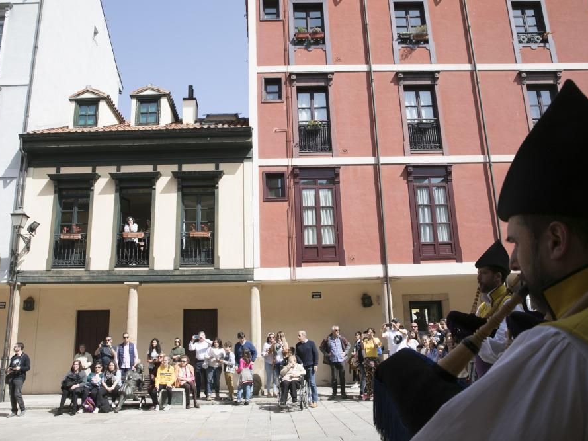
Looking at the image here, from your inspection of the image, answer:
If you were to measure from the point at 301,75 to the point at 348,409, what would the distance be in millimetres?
11809

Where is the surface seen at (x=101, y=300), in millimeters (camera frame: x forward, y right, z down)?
(17610, -7324, 3045)

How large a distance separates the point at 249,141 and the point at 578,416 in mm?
16284

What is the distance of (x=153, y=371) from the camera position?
13.8m

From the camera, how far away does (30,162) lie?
16819 millimetres

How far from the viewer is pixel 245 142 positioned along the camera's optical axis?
1661 cm

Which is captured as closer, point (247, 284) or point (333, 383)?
point (333, 383)

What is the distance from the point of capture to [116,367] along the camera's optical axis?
13290 mm

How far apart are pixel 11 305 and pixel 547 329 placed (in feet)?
58.5

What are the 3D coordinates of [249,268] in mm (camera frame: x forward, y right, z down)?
(15860, -1515, 1649)

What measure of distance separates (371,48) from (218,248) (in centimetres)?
955

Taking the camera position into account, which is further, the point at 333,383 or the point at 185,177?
the point at 185,177

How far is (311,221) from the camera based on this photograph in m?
16.4

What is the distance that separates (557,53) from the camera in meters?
18.0

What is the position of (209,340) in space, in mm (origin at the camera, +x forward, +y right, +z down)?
(15915, -2905, 4106)

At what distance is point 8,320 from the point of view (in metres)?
15.2

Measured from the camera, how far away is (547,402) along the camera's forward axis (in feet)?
2.76

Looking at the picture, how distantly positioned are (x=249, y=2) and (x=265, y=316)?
12.2 meters

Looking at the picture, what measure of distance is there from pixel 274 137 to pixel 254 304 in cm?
606

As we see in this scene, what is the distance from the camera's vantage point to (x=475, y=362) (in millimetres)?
3597

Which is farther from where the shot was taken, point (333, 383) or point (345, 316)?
point (345, 316)
